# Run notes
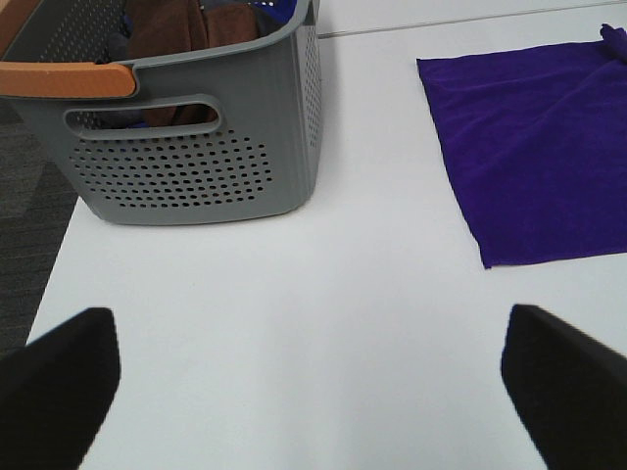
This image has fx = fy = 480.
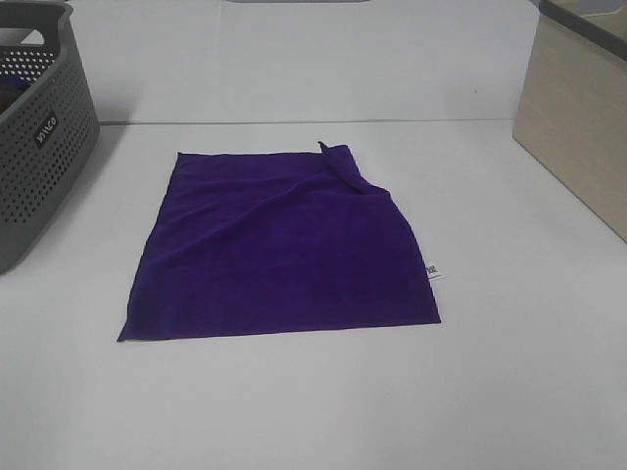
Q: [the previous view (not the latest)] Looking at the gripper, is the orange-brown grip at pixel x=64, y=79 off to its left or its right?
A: left
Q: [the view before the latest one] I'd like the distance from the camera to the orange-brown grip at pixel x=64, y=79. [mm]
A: 334
